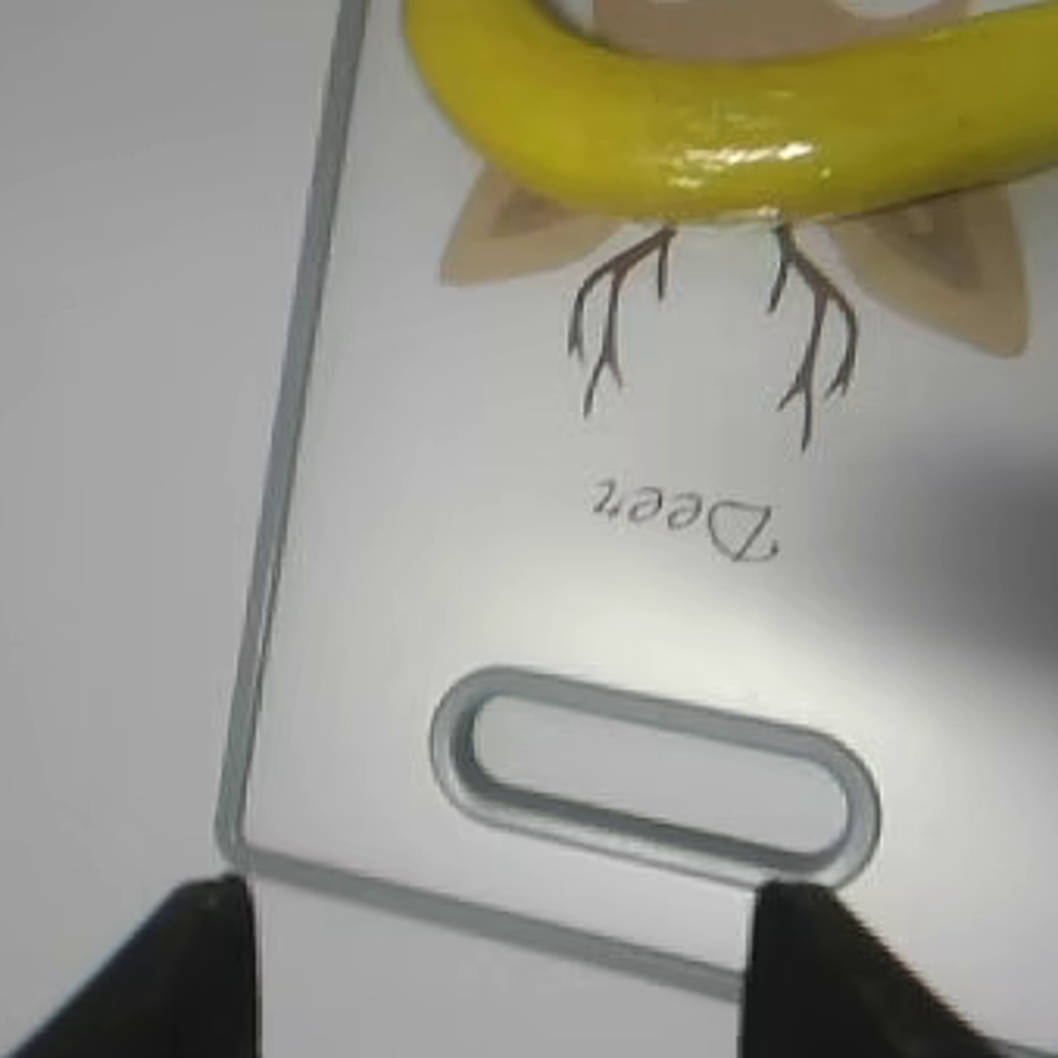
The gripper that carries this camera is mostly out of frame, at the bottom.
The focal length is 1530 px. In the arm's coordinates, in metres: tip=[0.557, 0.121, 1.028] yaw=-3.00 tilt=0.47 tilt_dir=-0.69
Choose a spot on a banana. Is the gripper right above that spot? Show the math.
Banana: at (997, 98)
Going straight down, the gripper lands at: (831, 716)
Error right in the image ≈ 0.034 m
Error up in the image ≈ 0.132 m
Image right, in the arm's axes = (cos(yaw), sin(yaw)) = (cos(-3.00), sin(-3.00)) = (-0.990, -0.141)
Image up, in the arm's axes = (-sin(yaw), cos(yaw)) = (0.141, -0.990)
Move = error right · image right + error up · image up = 0.034 · (-0.990, -0.141) + 0.132 · (0.141, -0.990) = (-0.015, -0.135) m
New position = tip + move = (0.557, 0.121) + (-0.015, -0.135) = (0.542, -0.014) m
Distance to move = √((-0.015)² + (-0.135)²) = 0.136 m
Lined up (within 0.02 m)? 0.136 ≥ 0.02, so no
